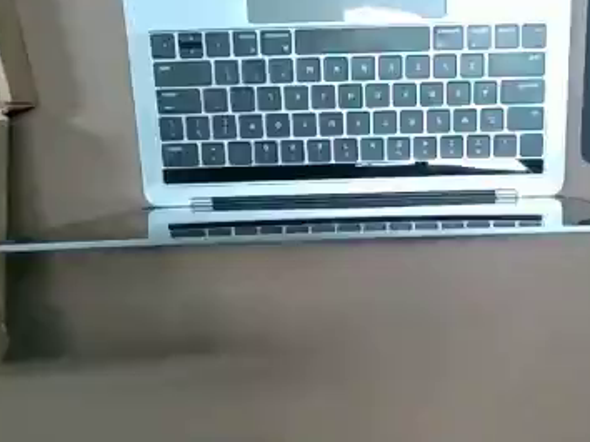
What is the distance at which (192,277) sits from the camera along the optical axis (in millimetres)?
506

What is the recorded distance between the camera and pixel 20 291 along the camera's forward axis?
525mm

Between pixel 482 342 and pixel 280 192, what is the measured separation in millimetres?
193

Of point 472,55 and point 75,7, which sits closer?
point 472,55

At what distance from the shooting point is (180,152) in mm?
487

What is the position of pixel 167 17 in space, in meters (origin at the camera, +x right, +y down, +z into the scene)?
(-0.086, -0.139, 0.473)

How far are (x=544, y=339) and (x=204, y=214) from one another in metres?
0.274

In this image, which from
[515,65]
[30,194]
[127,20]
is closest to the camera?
[515,65]

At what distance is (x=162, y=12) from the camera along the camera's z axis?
1.551 ft

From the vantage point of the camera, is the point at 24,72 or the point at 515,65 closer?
the point at 515,65

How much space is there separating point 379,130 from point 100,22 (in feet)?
0.682

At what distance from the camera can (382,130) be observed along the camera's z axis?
1.528ft

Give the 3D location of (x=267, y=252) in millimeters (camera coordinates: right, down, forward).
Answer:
(-19, 25, 495)

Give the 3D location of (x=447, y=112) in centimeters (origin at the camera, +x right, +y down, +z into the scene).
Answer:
(10.9, -7.7, 45.8)

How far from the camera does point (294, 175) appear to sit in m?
0.479

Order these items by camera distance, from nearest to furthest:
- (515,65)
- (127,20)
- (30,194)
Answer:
1. (515,65)
2. (127,20)
3. (30,194)

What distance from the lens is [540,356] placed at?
0.481 metres

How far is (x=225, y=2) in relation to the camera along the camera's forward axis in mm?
466

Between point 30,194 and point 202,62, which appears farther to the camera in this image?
point 30,194

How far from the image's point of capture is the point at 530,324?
0.478m

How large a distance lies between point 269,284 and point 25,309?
192 mm

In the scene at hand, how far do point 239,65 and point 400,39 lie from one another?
0.115m

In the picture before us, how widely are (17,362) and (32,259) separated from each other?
87 mm
